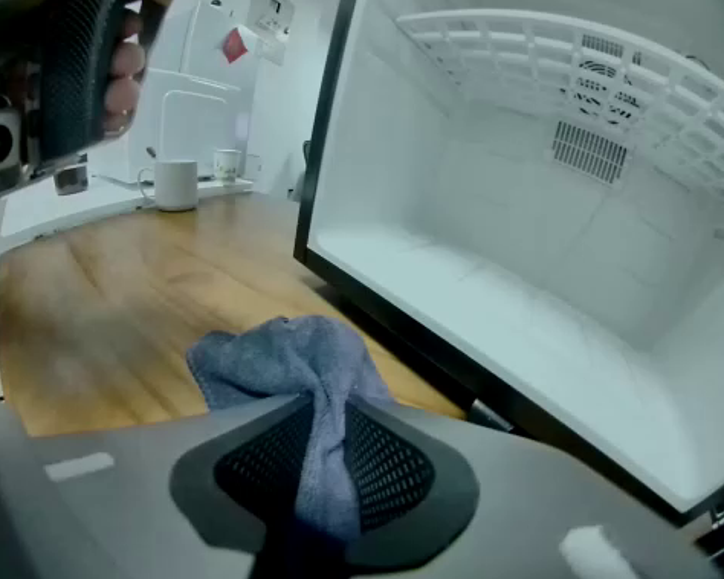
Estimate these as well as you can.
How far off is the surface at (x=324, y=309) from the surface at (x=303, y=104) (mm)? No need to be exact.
Around 2550mm.
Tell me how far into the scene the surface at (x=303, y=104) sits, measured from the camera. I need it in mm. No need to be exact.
Around 1870mm.
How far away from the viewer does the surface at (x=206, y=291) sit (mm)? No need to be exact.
Around 181mm.
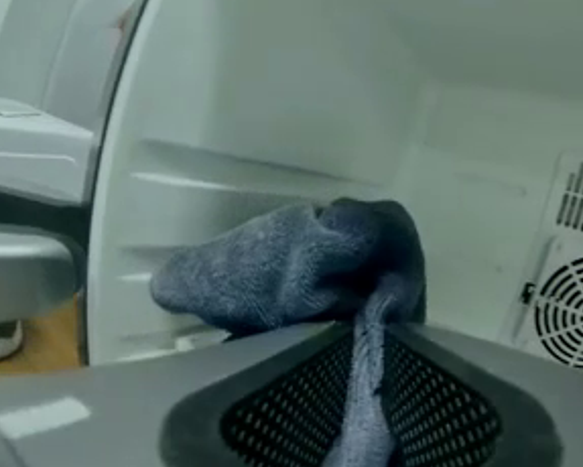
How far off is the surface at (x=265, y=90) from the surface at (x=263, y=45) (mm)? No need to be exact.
Around 19mm.
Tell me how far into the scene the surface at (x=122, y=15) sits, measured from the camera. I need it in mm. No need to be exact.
Around 937mm.
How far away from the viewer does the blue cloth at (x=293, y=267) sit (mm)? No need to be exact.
Around 113mm.
